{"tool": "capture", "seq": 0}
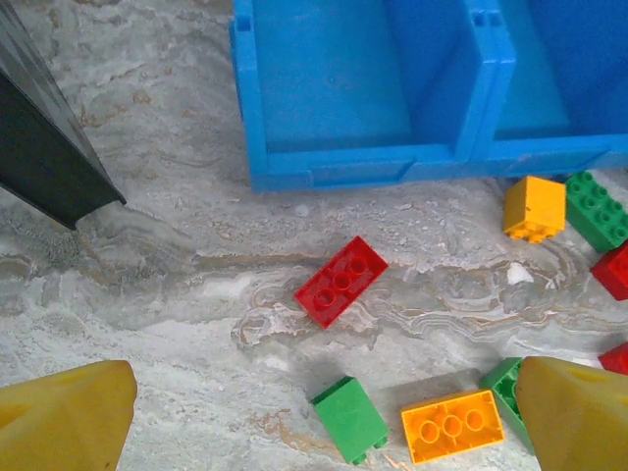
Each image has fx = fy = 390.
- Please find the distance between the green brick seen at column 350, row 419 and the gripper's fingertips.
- Approx. 0.161 m
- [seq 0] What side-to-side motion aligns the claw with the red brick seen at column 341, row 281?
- 0.012 m to the right
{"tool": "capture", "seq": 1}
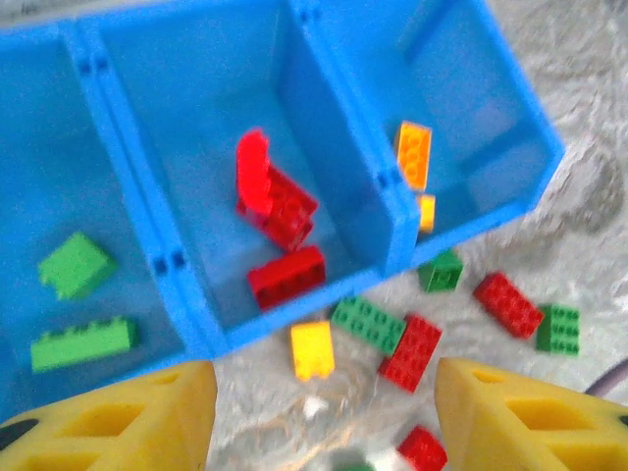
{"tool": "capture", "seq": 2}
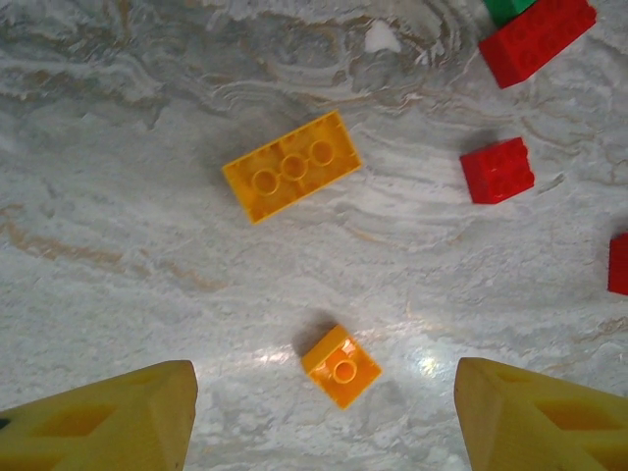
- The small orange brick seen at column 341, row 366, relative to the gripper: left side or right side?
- Right
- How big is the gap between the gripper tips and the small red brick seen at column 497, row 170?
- Approx. 0.180 m
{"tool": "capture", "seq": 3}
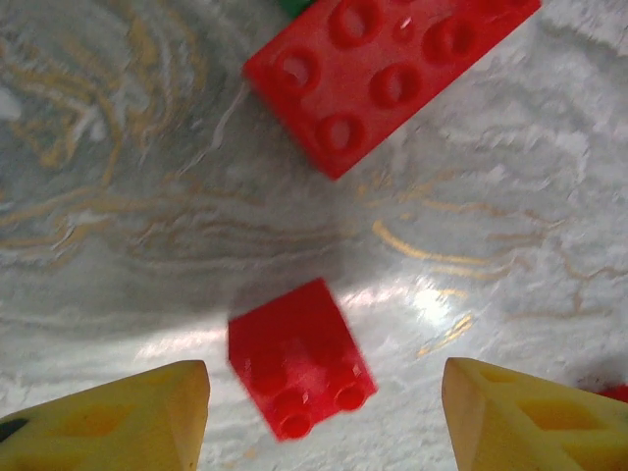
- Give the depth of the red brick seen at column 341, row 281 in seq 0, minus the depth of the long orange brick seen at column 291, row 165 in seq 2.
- 0.079 m
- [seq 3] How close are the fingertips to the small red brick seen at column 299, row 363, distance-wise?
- Approx. 0.009 m
